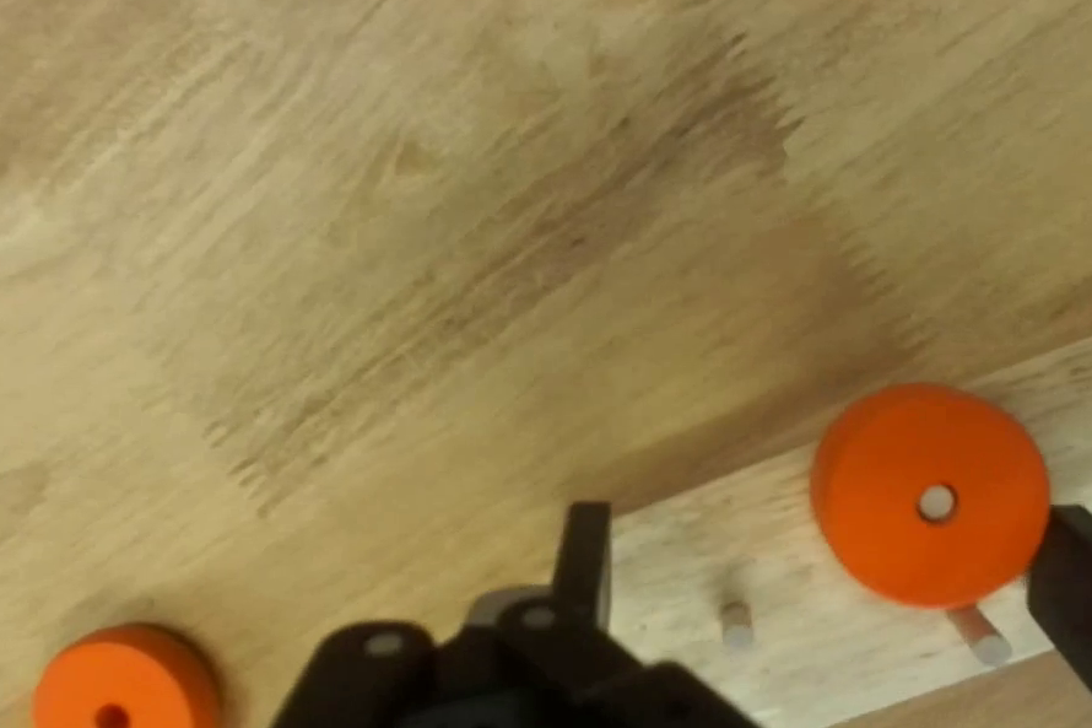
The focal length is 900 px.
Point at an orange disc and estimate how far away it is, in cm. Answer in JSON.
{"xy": [926, 476], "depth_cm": 14.6}
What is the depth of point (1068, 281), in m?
0.171
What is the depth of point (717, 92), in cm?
17.0
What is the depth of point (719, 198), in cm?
17.3
